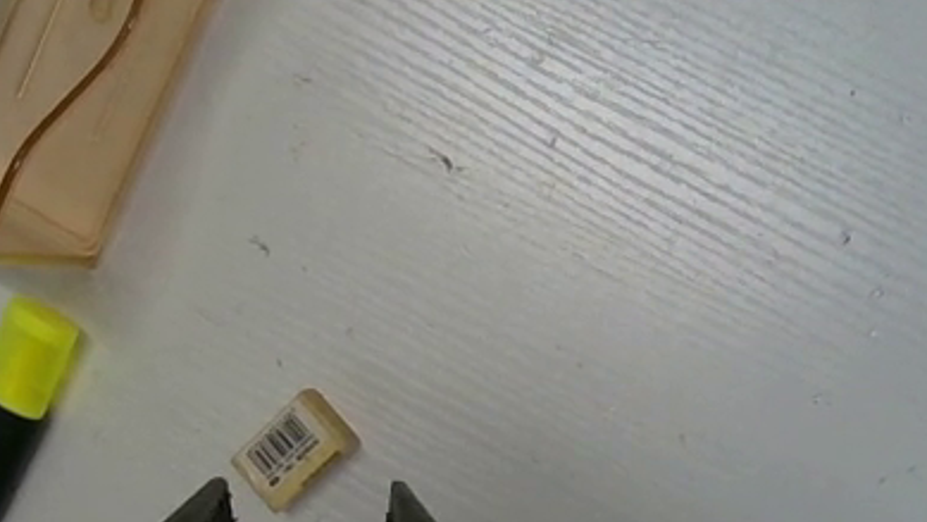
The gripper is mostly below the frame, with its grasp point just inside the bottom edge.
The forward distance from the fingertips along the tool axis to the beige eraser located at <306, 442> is 0.08 m.
